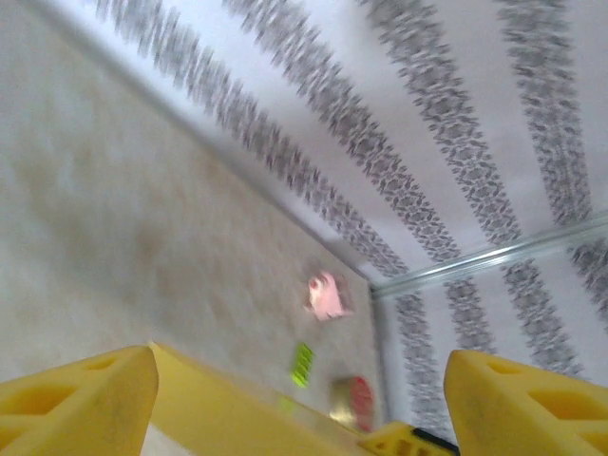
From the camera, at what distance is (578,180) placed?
27.61 inches

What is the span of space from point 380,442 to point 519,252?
2.526 ft

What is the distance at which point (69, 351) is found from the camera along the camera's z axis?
1.086 ft

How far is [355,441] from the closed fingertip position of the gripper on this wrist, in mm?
188

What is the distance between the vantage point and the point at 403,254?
2.975ft

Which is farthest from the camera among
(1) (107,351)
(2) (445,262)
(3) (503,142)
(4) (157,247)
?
(2) (445,262)

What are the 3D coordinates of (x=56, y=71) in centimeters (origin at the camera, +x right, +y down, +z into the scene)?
(-27.5, -18.1, 42.1)

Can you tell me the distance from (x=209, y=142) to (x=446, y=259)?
64.3 centimetres

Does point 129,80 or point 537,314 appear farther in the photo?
point 537,314

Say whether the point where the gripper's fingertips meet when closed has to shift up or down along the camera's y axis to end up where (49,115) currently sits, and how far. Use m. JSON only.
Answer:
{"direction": "up", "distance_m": 0.158}

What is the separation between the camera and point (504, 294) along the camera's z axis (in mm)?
839

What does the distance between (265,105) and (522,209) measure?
57.3 centimetres

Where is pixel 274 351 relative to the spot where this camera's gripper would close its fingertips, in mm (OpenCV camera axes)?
(-36, 147, 470)

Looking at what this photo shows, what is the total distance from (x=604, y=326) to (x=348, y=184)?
1.825 feet

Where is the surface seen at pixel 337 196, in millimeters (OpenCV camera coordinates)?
(79, -69, 737)

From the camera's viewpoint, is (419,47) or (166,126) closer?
(419,47)

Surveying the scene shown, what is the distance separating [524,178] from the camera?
0.700 meters

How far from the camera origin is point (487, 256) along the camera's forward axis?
2.911ft

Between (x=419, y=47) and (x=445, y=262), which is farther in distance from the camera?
(x=445, y=262)

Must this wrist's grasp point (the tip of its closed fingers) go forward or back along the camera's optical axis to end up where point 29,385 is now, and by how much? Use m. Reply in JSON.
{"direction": "back", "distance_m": 0.023}

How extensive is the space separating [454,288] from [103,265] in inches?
31.40

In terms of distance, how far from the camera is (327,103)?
56.9 cm

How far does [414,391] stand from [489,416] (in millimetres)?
875

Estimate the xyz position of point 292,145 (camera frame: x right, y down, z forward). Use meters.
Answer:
(-0.009, -0.144, 0.633)

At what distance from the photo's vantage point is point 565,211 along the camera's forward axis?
0.774 metres

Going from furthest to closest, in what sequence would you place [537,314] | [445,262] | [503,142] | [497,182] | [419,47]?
[445,262]
[537,314]
[497,182]
[503,142]
[419,47]

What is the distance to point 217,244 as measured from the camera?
1.785ft
